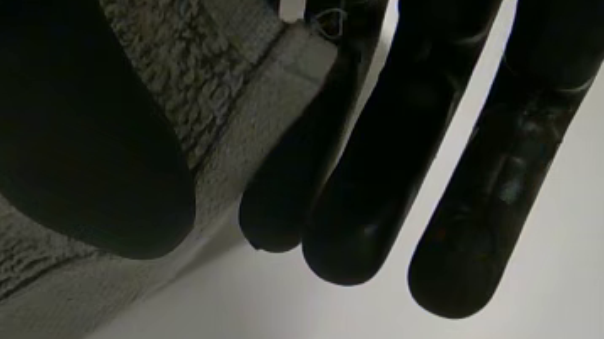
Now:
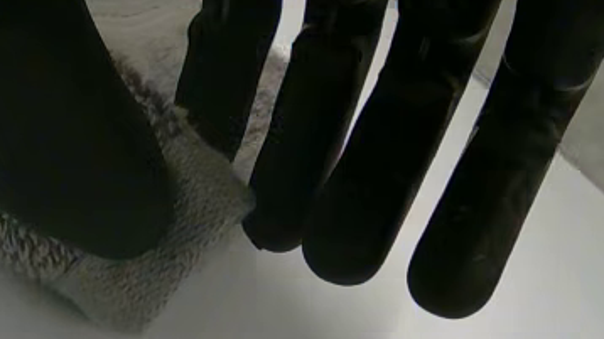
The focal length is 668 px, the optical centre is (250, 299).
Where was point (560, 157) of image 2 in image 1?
out of view
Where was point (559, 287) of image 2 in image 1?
[597, 298]
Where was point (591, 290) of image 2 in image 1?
out of view
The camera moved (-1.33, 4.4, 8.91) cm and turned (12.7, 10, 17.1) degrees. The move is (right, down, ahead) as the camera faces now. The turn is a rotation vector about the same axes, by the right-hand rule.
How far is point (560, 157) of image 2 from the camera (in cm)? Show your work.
Same point in image 1: out of view, so can't triangulate
Depth by eye ≈ 57.4 cm
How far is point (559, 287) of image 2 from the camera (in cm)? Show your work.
Same point in image 1: (597, 298)
Lens distortion: small
Corrected for the turn = (597, 298) rotated by (-12.7, -10, -17.1) degrees = (470, 361)
Disparity in x = 470 - 559 = -89 px
Pixels from centre = 470 - 250 = 220 px
Depth = (focal length * move right - pixels from centre * move ahead) / disparity = (668 * (-1.33) - 220 * 8.91) / (-89) = (-888.44 - 1960.2) / (-89) = -2848.64 / (-89) = 32.0 cm
